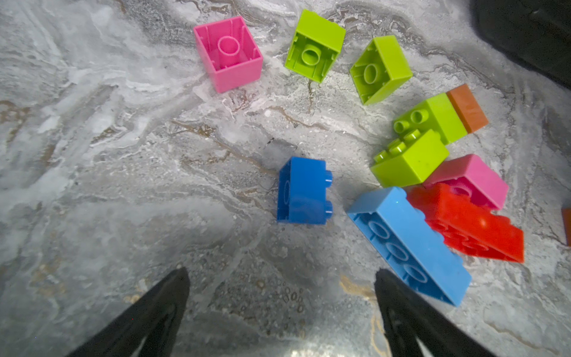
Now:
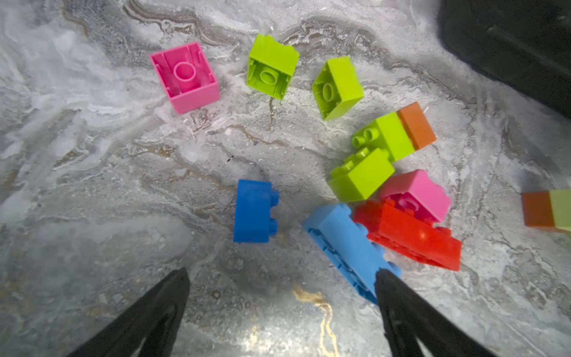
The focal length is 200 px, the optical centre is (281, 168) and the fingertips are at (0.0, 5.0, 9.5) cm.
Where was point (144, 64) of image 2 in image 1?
[182, 42]
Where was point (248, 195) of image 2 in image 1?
[302, 173]
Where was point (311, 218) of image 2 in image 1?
[359, 204]
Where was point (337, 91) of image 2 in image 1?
[385, 70]
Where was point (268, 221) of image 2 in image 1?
[324, 202]
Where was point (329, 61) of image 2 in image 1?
[375, 39]
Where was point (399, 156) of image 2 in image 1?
[452, 139]
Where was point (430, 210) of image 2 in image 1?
[488, 196]
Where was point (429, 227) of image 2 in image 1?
[488, 214]
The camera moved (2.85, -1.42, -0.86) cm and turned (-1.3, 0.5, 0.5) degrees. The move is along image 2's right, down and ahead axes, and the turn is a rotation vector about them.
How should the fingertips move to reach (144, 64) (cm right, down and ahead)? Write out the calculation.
Same point in image 1: (182, 42)
Lens distortion: small
Without the rotation = (182, 42) rotated by (1.3, -0.5, -0.5) degrees = (177, 36)
Parallax in x = 177 - 144 = 33 px
Pixels from centre = 177 - 281 = -104 px
Depth = (focal length * move right - pixels from centre * move ahead) / parallax = (200 * 2.85 - (-104) * (-0.86)) / 33 = (570 - 89.44) / 33 = 480.56 / 33 = 14.6 cm
Right of the camera ~ -10.0 cm
Down from the camera ~ -7.1 cm
Offset = (right, down, depth) - fingertips = (-10.0, -7.1, 14.6) - (0.0, 5.0, 9.5) = (-10.0, -12.1, 5.1) cm
Between the fingers? no
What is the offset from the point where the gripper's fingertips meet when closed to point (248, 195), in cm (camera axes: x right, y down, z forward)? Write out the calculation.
Same point in image 1: (302, 173)
Lens distortion: small
Without the rotation = (302, 173) rotated by (1.3, -0.5, -0.5) degrees = (300, 168)
Parallax in x = 300 - 248 = 52 px
Pixels from centre = 300 - 281 = 19 px
Depth = (focal length * move right - pixels from centre * move ahead) / parallax = (200 * 2.85 - 19 * (-0.86)) / 52 = (570 - (-16.34)) / 52 = 586.34 / 52 = 11.3 cm
Right of the camera = (x - centre x) * depth / focal length = (248 - 281) * 11.3 / 200 = -1.9 cm
Down from the camera = (y - centre y) * depth / focal length = (195 - 168) * 11.3 / 200 = 1.5 cm
Offset = (right, down, depth) - fingertips = (-1.9, 1.5, 11.3) - (0.0, 5.0, 9.5) = (-1.9, -3.5, 1.8) cm
Between the fingers? no
